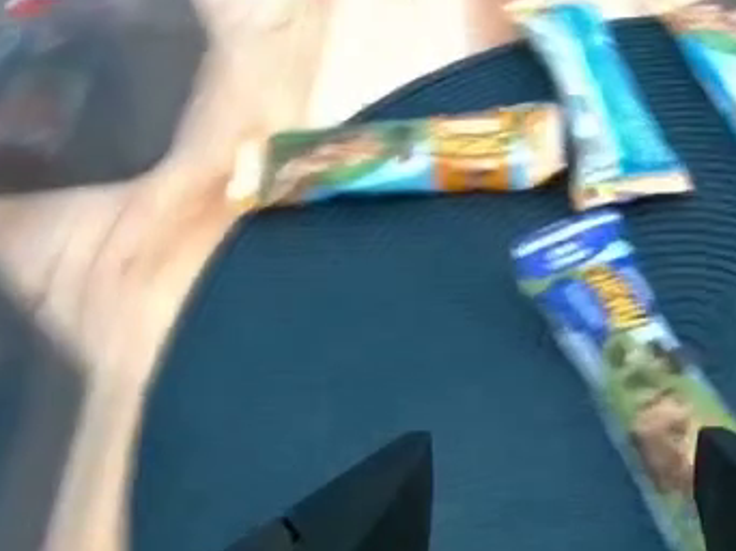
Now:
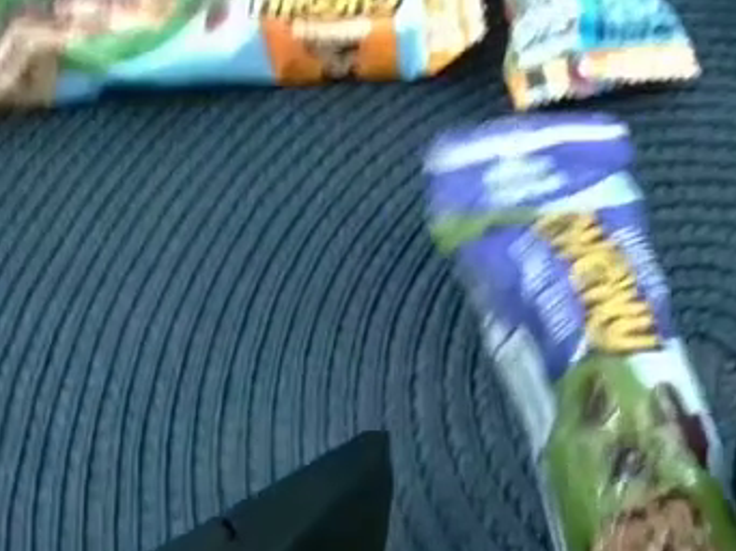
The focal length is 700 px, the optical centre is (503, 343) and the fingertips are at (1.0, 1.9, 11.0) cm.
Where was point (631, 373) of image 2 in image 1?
[637, 337]
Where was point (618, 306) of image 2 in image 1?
[625, 306]
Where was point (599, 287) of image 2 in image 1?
[614, 299]
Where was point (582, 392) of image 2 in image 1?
[613, 353]
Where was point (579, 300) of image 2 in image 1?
[604, 307]
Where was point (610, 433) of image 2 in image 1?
[631, 369]
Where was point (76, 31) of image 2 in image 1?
[324, 163]
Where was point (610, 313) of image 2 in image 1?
[621, 310]
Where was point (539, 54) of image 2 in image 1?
[593, 180]
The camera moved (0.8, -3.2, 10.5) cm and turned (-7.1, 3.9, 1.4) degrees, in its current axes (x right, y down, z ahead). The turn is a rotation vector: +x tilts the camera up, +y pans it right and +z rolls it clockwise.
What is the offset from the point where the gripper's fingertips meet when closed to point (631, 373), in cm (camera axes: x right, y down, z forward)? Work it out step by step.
In image 1: (637, 337)
Lens distortion: small
Without the rotation = (637, 337) rotated by (7.1, -3.9, -1.4) degrees = (588, 248)
Parallax in y = 248 - 373 = -125 px
Pixels from centre = 248 - 343 = -95 px
Depth = (focal length × move down - pixels from centre × move ahead) / parallax = (700 × (-3.2) - (-95) × 10.5) / (-125) = (-2240 - (-997.5)) / (-125) = -1242.5 / (-125) = 9.9 cm
Right of the camera = (x - centre x) × depth / focal length = (631 - 503) × 9.9 / 700 = 1.8 cm
Down from the camera = (y - centre y) × depth / focal length = (373 - 343) × 9.9 / 700 = 0.4 cm
Offset = (right, down, depth) - fingertips = (1.8, 0.4, 9.9) - (1.0, 1.9, 11.0) = (0.8, -1.5, -1.1) cm
Between the fingers? maybe
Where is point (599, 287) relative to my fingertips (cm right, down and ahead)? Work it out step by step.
In image 1: (614, 299)
Lens distortion: small
Without the rotation = (614, 299) rotated by (7.1, -3.9, -1.4) degrees = (565, 209)
Parallax in y = 209 - 287 = -78 px
Pixels from centre = 209 - 343 = -134 px
Depth = (focal length × move down - pixels from centre × move ahead) / parallax = (700 × (-3.2) - (-134) × 10.5) / (-78) = (-2240 - (-1407)) / (-78) = -833 / (-78) = 10.7 cm
Right of the camera = (x - centre x) × depth / focal length = (599 - 503) × 10.7 / 700 = 1.5 cm
Down from the camera = (y - centre y) × depth / focal length = (287 - 343) × 10.7 / 700 = -0.9 cm
Offset = (right, down, depth) - fingertips = (1.5, -0.9, 10.7) - (1.0, 1.9, 11.0) = (0.5, -2.8, -0.3) cm
Between the fingers? no
